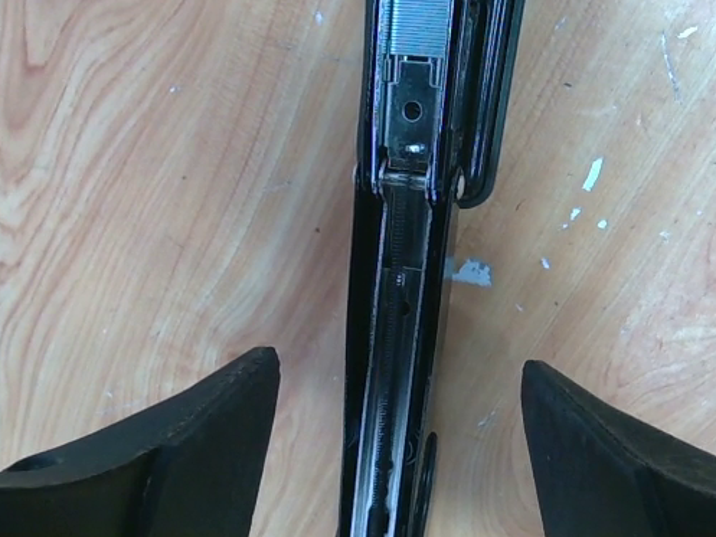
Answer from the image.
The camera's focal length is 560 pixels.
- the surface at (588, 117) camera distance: 5.5 inches
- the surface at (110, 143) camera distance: 7.2 inches
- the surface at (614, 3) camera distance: 5.2 inches
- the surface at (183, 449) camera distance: 3.6 inches
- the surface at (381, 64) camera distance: 4.9 inches
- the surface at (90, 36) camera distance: 6.9 inches
